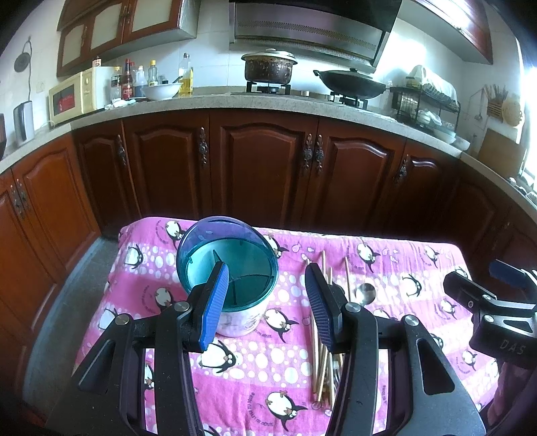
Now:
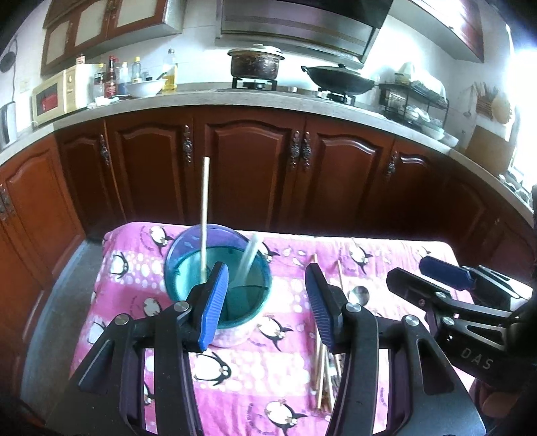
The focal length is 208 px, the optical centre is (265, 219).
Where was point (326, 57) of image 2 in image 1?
[338, 61]
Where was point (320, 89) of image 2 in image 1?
[332, 93]
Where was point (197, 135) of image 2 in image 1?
[212, 137]
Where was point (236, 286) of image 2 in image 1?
[245, 275]
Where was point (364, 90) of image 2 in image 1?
[376, 94]
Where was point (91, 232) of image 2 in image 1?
[105, 230]
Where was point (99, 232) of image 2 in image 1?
[113, 231]
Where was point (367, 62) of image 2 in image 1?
[378, 66]
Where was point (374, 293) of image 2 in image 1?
[380, 291]
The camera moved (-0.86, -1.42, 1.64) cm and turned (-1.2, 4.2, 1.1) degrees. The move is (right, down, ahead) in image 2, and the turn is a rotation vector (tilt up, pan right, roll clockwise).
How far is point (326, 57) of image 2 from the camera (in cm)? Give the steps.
Match in image 1: (338, 61)
Lens distortion: too large to triangulate
Depth by eye ≈ 90.5 cm
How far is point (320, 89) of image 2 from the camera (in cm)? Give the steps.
Match in image 1: (332, 93)
Lens distortion: too large to triangulate
Depth by eye ≈ 83.7 cm
